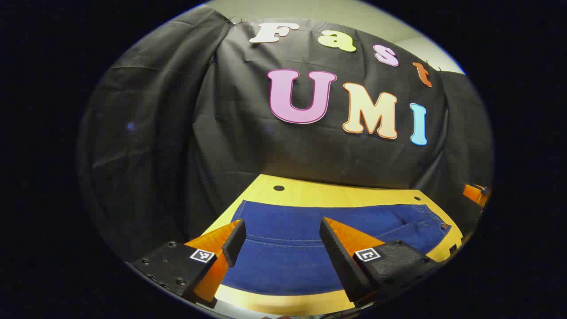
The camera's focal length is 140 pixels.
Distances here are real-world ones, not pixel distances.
the spot at (390, 233) distance from the spot at (372, 246)	0.42m
the spot at (372, 246) camera depth	0.06m
depth of the spot at (390, 233)	0.30m
range to the spot at (224, 152)	0.64m
the spot at (261, 155) distance from viewpoint	0.64m
camera depth of the spot at (215, 88)	0.53m
the spot at (343, 131) z-depth	0.56m
